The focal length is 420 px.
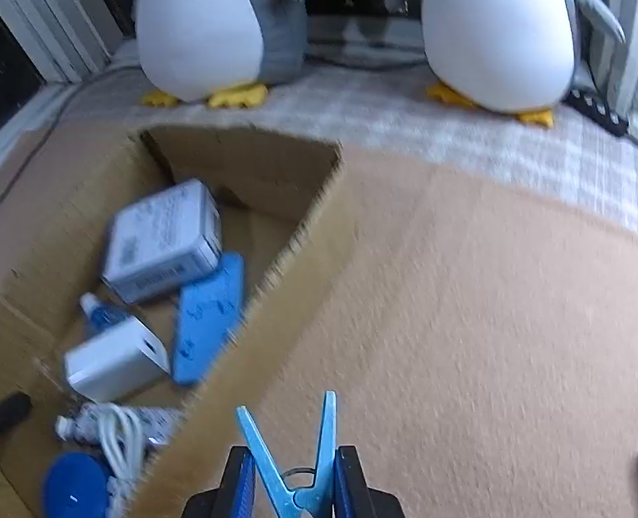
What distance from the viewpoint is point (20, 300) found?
0.217 metres

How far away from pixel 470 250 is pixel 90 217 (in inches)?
9.57

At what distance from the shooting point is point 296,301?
0.187 m

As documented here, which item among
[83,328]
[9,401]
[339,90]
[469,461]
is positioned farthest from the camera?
[339,90]

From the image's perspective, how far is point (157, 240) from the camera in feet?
0.750

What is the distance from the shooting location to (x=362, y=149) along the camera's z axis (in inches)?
11.78

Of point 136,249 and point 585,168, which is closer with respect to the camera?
point 136,249

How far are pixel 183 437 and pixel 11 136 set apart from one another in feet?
2.074

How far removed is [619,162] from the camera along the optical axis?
26.1 centimetres

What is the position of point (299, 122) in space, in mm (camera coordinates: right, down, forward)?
(-15, -116, 339)

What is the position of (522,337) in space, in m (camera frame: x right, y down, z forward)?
(0.105, 0.036, 0.193)

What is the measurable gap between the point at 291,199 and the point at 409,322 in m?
0.100

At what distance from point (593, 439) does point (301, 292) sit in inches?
6.31

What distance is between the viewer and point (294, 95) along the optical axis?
0.369 metres

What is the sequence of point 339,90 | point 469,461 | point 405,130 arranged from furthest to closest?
point 339,90 → point 405,130 → point 469,461

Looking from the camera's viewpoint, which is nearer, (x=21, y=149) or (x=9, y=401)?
(x=9, y=401)

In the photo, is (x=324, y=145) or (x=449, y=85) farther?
(x=449, y=85)

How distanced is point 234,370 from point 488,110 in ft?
0.955

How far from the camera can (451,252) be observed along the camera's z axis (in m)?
0.231

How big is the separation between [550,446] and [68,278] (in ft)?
0.996

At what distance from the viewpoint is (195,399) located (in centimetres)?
13.3

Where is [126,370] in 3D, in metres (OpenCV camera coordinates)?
(-0.099, 0.054, 0.191)

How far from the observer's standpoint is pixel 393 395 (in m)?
0.188
